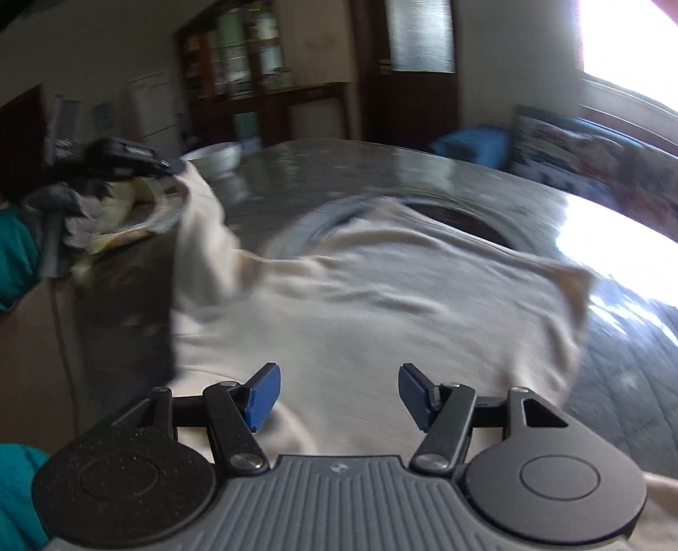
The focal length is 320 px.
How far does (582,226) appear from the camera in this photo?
345 mm

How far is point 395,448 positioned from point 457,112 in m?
2.109

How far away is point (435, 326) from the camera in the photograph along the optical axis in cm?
23.8

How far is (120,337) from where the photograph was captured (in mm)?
265

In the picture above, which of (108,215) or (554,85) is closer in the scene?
(108,215)

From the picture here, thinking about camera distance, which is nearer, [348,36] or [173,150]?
[348,36]

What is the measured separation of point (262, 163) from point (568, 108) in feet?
5.727

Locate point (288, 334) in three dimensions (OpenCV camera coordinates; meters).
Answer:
(-0.039, 0.031, 0.240)

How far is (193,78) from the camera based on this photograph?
3232 mm

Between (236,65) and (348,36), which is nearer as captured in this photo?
(348,36)

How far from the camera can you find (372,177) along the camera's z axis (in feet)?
1.674

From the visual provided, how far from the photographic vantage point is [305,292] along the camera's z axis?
11.03 inches

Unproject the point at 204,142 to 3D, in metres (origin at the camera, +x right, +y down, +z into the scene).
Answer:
(-1.863, -2.093, 3.716)

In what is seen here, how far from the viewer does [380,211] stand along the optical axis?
38.2cm

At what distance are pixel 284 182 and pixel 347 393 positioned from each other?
1.455ft

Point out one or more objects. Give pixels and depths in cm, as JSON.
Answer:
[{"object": "beige garment", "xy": [382, 305], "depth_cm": 26.2}, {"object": "grey table", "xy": [382, 170], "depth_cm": 53.9}]

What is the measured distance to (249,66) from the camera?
262.8cm

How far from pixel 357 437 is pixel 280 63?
10.195 feet
